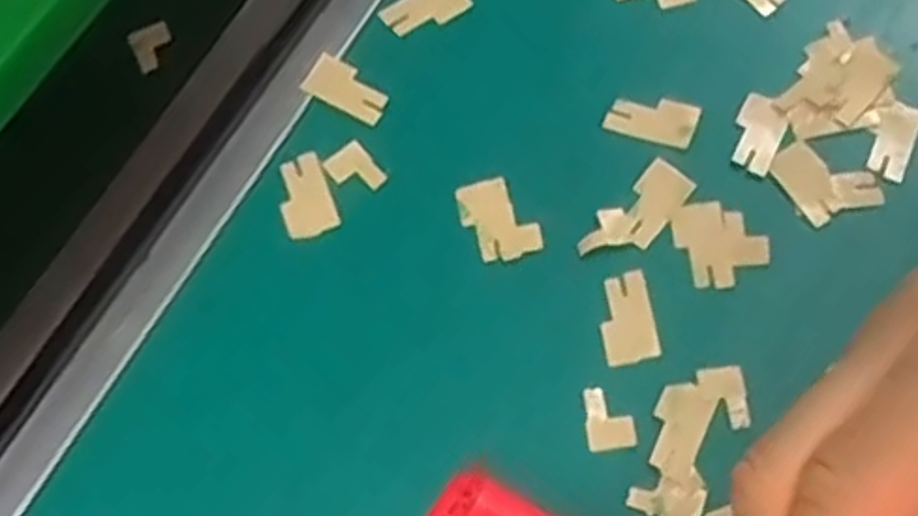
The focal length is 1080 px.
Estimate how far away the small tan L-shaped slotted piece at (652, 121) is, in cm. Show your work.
Edge pixels: (608, 111), (696, 130)
Actual size ≈ 2.8 cm
Size in the image = √((696 - 608)² + (130 - 111)²) = 90 px
Depth = focal length × actual size / size in the image = 1080 × 2.8 / 90 = 33.6 cm
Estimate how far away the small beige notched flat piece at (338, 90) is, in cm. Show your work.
Edge pixels: (311, 68), (382, 114)
Actual size ≈ 2.7 cm
Size in the image = √((382 - 311)² + (114 - 68)²) = 85 px
Depth = focal length × actual size / size in the image = 1080 × 2.7 / 85 = 34.3 cm
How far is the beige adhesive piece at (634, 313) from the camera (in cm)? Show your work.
Edge pixels: (617, 276), (636, 364)
Actual size ≈ 2.6 cm
Size in the image = √((636 - 617)² + (364 - 276)²) = 90 px
Depth = focal length × actual size / size in the image = 1080 × 2.6 / 90 = 31.2 cm
